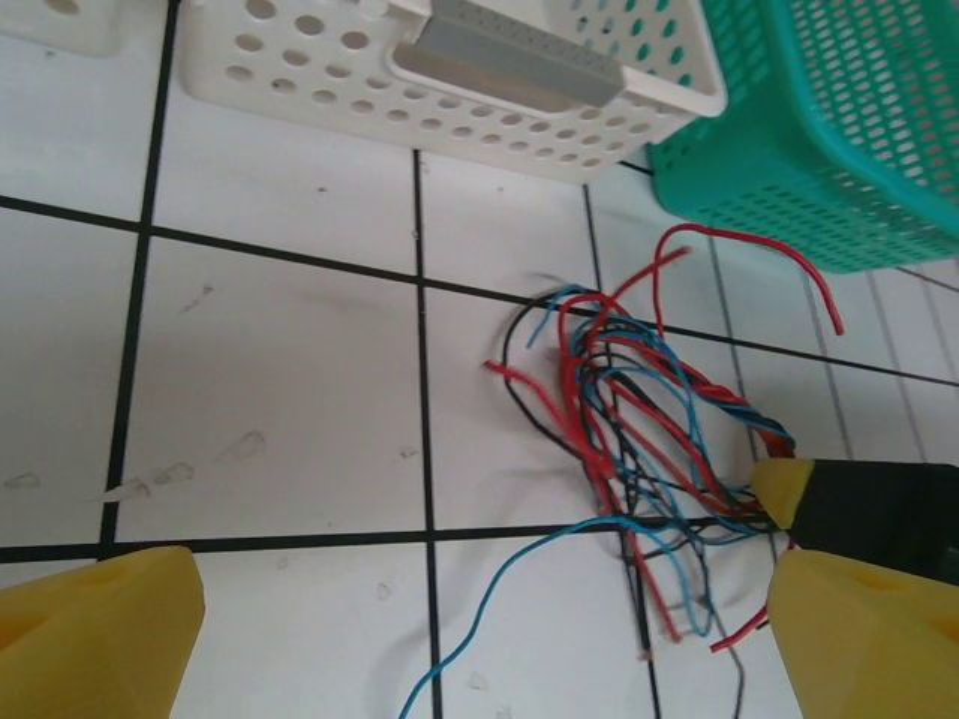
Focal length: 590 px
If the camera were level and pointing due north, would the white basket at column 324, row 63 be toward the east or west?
west

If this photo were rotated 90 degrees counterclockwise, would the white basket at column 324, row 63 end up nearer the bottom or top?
bottom

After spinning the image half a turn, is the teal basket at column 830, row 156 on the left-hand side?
yes

